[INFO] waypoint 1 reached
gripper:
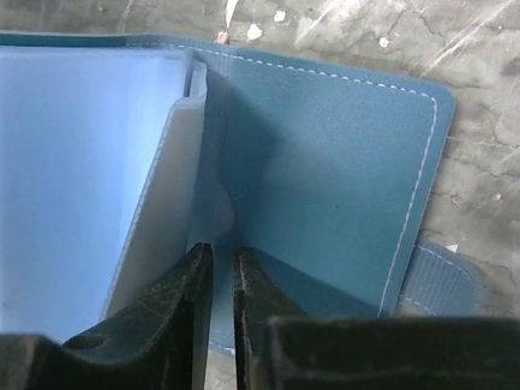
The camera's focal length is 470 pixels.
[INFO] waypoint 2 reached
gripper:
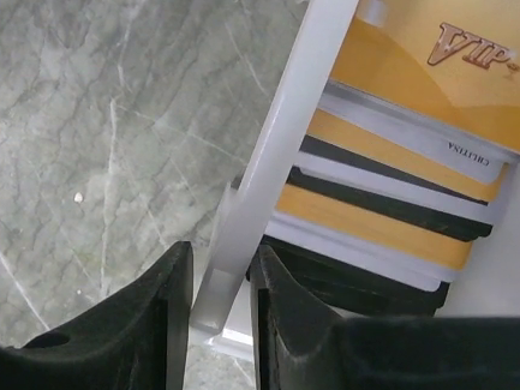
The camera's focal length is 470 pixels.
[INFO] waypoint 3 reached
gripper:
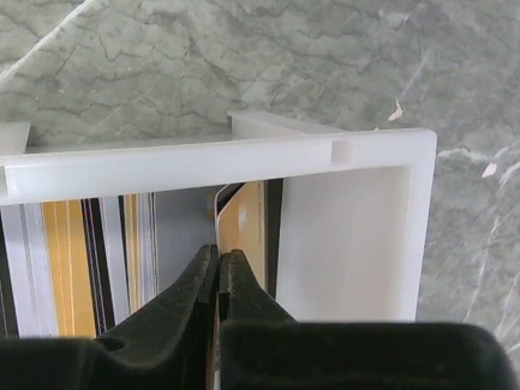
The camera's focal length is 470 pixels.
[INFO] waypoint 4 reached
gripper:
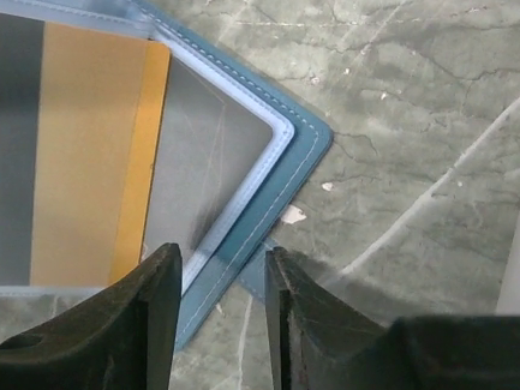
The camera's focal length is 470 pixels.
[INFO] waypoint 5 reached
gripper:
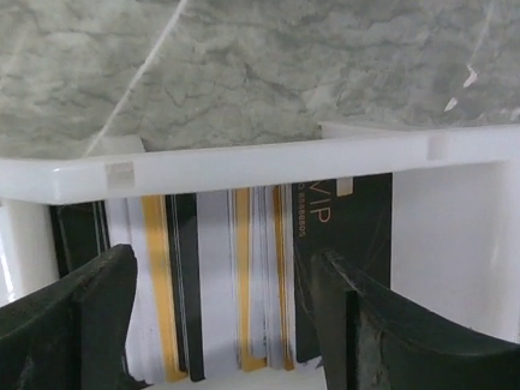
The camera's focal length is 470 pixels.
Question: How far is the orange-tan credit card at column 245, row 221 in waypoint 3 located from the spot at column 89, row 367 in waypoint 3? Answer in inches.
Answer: That's roughly 6.1 inches.

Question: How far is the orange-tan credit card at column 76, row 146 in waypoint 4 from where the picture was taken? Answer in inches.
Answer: It's 5.6 inches away.

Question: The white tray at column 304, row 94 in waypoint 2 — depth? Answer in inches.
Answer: Depth: 4.8 inches.

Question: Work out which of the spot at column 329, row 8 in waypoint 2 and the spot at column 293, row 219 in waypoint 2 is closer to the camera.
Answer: The spot at column 329, row 8 in waypoint 2 is closer to the camera.

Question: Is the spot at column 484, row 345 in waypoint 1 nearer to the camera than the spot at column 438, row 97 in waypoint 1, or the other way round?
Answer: The nearer one is the spot at column 484, row 345 in waypoint 1.

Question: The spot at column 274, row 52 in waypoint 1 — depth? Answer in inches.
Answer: About 5.2 inches.

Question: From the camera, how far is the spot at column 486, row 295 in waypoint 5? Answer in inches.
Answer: About 6.5 inches.

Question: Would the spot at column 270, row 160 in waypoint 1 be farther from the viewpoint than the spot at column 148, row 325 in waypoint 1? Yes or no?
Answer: yes

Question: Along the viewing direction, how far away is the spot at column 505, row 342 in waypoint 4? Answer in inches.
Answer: Depth: 1.3 inches.

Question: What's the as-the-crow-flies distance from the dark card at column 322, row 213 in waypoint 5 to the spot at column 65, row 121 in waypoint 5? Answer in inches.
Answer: The distance is about 4.3 inches.

